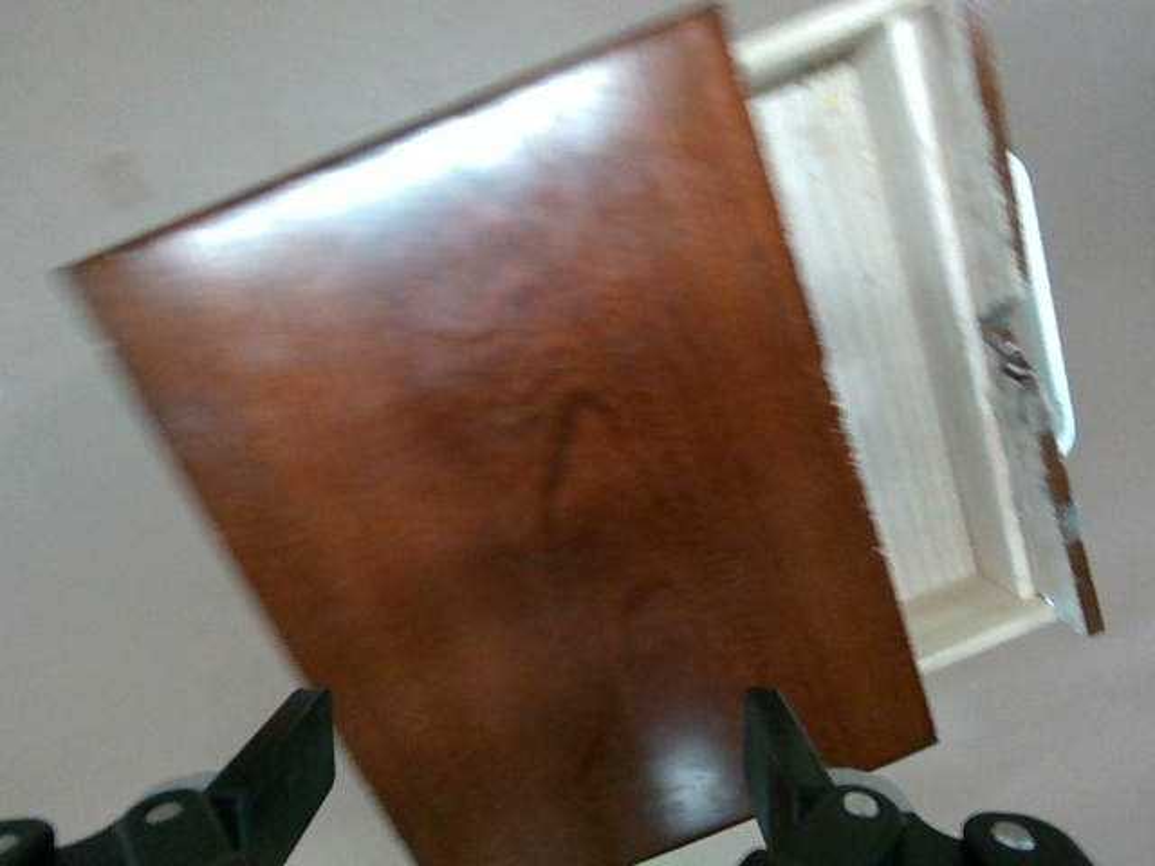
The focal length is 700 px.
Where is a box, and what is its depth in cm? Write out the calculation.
Pixel: (506, 468)
Edge pixels: (260, 600), (1024, 290)
Size in pixels = √((1024 − 260)² + (600 − 290)²) = 824 px
Physical size ≈ 35.1 cm
Depth = focal length × physical size ÷ size in pixels = 700 × 35.1 ÷ 824 = 29.8 cm
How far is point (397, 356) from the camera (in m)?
0.27
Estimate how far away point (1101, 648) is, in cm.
58.3
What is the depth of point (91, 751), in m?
0.53
